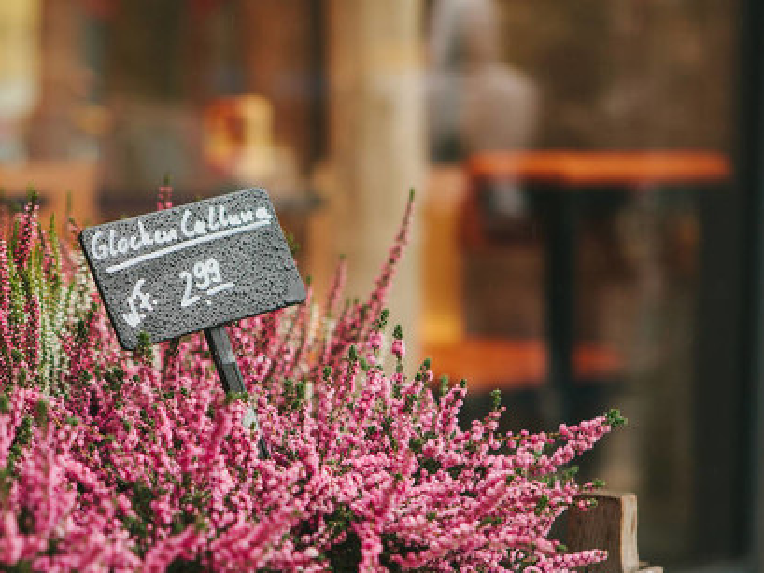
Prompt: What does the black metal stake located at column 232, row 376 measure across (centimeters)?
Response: 1.1 cm

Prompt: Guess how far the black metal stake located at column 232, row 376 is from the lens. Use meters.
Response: 1.213 m

